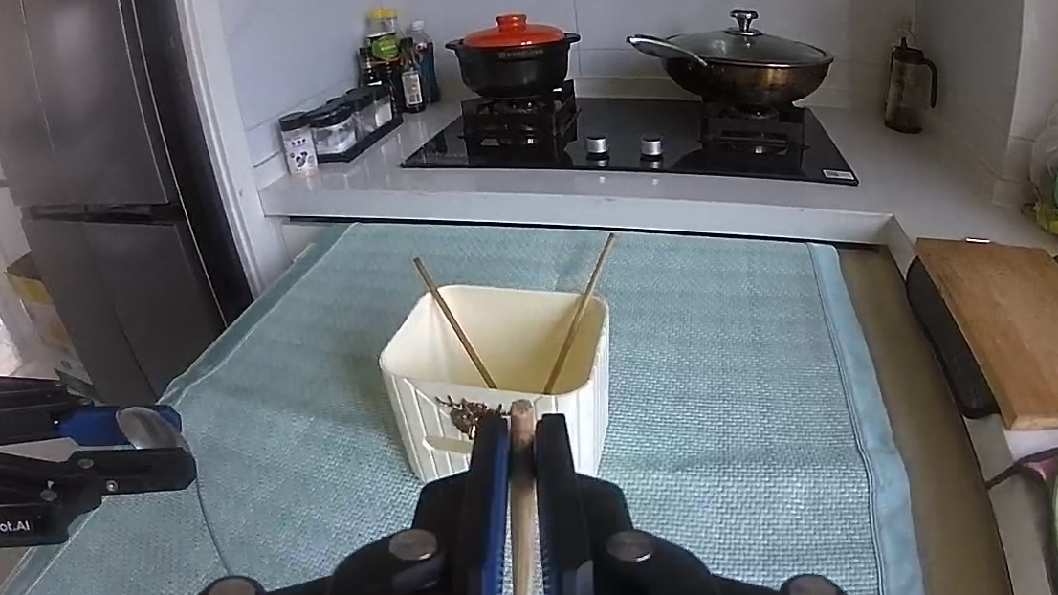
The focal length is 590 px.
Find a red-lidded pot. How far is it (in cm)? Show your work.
Pixel: (508, 61)
Edge pixels: (457, 55), (568, 55)
Size in pixels = 568 - 457 = 111 px
Actual size ≈ 20.4 cm
Distance from the camera = focal length · actual size / size in pixels = 590 · 20.4 / 111 = 108.4 cm
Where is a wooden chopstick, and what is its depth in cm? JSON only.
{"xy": [450, 312], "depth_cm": 50.8}
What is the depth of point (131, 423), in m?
0.22
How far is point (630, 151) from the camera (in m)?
0.96
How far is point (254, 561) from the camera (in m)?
0.41
